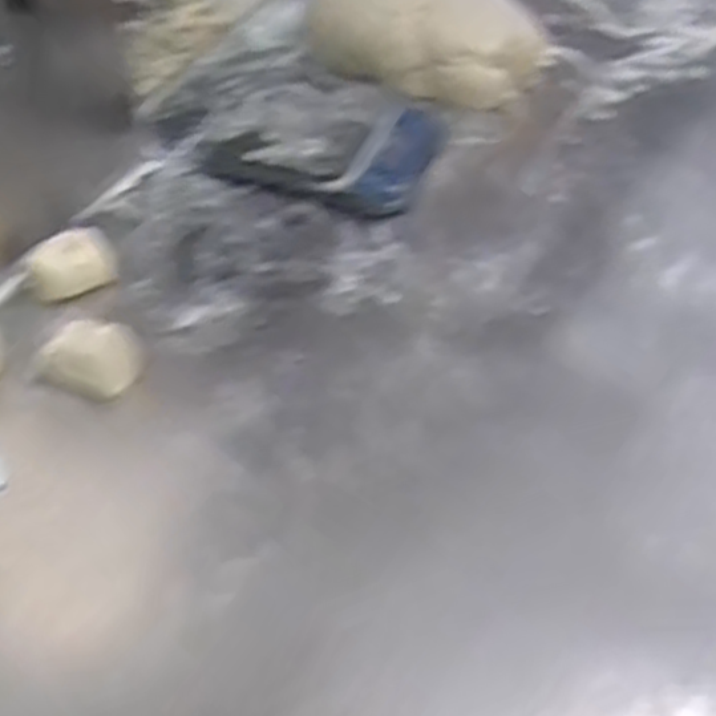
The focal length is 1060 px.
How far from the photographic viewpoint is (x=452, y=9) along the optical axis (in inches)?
40.93

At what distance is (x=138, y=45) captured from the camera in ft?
3.506

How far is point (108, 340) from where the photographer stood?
2.585 feet

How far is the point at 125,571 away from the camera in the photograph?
706 millimetres

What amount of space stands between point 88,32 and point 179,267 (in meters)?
0.209

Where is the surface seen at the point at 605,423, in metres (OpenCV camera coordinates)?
(0.183, 0.048, 0.783)

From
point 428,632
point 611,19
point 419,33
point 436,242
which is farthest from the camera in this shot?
point 611,19

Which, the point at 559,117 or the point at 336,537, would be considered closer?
the point at 336,537

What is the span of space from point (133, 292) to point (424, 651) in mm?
396

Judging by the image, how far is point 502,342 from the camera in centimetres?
82.8

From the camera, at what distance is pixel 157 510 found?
29.03 inches

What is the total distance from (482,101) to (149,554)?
1.913ft

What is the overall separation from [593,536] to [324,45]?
64.3cm

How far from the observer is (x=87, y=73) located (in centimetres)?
91.8

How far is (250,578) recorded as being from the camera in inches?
27.26

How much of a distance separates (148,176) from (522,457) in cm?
46.3

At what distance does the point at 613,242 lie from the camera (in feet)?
3.048

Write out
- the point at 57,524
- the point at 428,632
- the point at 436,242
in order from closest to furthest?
the point at 428,632 < the point at 57,524 < the point at 436,242

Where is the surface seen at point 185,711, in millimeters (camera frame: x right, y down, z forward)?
(-101, 208, 631)

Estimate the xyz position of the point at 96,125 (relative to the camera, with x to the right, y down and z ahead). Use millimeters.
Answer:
(-236, -210, 956)

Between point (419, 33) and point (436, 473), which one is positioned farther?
point (419, 33)

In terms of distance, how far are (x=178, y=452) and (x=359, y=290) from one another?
21.5 cm

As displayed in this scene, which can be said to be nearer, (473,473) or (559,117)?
(473,473)
